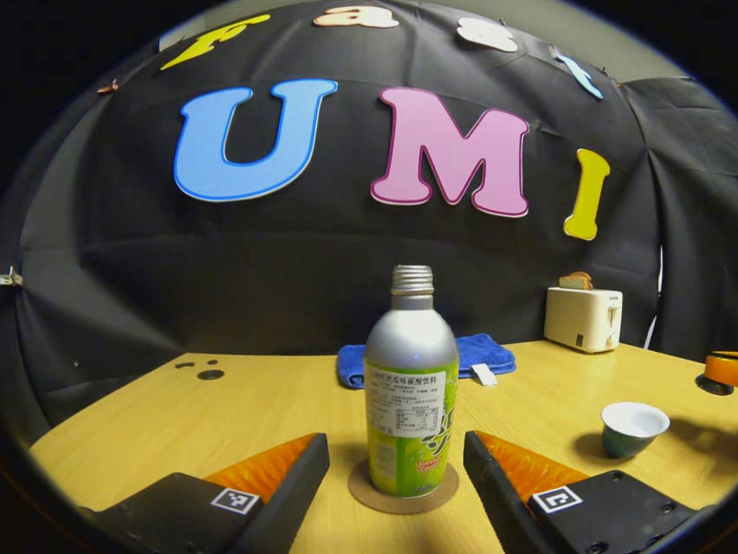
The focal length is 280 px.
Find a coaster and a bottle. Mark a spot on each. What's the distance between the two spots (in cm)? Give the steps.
Coaster: at (403, 495), depth: about 16.4 cm
Bottle: at (411, 400), depth: about 15.1 cm
Gap across the image: about 10.0 cm
Depth gap = 16.4 - 15.1 = 1.3 cm
Straight-line distance = sqrt(gap across the image^2 + depth gap^2) = sqrt(10.0^2 + 1.3^2) = 10.1 cm
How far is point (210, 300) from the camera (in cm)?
46.3
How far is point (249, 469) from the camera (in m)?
0.089
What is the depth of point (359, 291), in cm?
53.2
